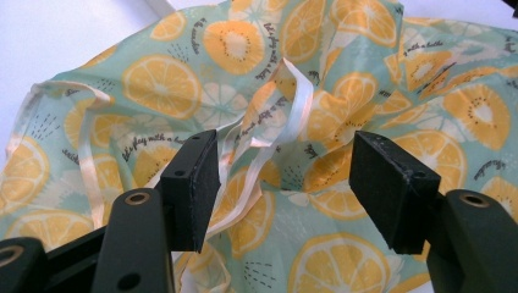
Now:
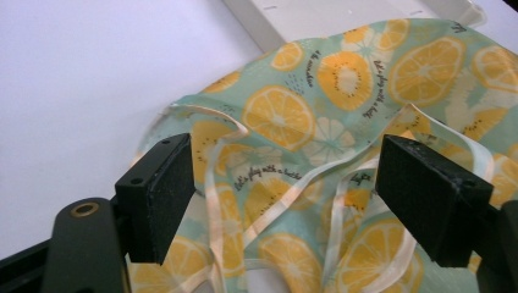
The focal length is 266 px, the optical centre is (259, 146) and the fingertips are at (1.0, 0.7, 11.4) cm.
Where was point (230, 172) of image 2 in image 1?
[115, 144]
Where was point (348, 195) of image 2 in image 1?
[233, 154]
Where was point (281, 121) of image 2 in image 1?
[164, 90]
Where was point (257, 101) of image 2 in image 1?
[135, 72]
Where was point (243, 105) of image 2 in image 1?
[120, 77]
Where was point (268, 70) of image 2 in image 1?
[147, 41]
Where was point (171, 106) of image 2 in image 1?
[39, 84]
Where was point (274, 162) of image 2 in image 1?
[163, 131]
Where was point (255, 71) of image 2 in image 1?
[133, 43]
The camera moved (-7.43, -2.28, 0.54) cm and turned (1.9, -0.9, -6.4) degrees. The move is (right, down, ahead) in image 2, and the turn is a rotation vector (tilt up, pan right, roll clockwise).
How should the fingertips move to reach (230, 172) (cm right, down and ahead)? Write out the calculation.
Match in image 1: (115, 144)
Lens distortion: small
Without the rotation = (115, 144) rotated by (-1.9, 0.9, 6.4) degrees = (121, 137)
Disparity in x = 121 - 230 = -109 px
Pixels from centre = 121 - 259 = -138 px
Depth = (focal length * move right - pixels from centre * move ahead) / disparity = (266 * (-7.43) - (-138) * 0.54) / (-109) = (-1976.38 - (-74.52)) / (-109) = -1901.86 / (-109) = 17.4 cm
Right of the camera = (x - centre x) * depth / focal length = (230 - 259) * 17.4 / 266 = -1.9 cm
Down from the camera = (y - centre y) * depth / focal length = (172 - 146) * 17.4 / 266 = 1.7 cm
Offset = (right, down, depth) - fingertips = (-1.9, 1.7, 17.4) - (1.0, 0.7, 11.4) = (-2.9, 1.0, 6.0) cm
If I closed now, would that point be between the fingertips? no
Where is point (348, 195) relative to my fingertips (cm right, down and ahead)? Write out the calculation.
Match in image 1: (233, 154)
Lens distortion: small
Without the rotation = (233, 154) rotated by (-1.9, 0.9, 6.4) degrees = (236, 160)
Disparity in x = 236 - 348 = -112 px
Pixels from centre = 236 - 259 = -23 px
Depth = (focal length * move right - pixels from centre * move ahead) / disparity = (266 * (-7.43) - (-23) * 0.54) / (-112) = (-1976.38 - (-12.42)) / (-112) = -1963.96 / (-112) = 17.5 cm
Right of the camera = (x - centre x) * depth / focal length = (348 - 259) * 17.5 / 266 = 5.9 cm
Down from the camera = (y - centre y) * depth / focal length = (195 - 146) * 17.5 / 266 = 3.2 cm
Offset = (right, down, depth) - fingertips = (5.9, 3.2, 17.5) - (1.0, 0.7, 11.4) = (4.9, 2.5, 6.1) cm
If I closed now, would that point be between the fingertips? no
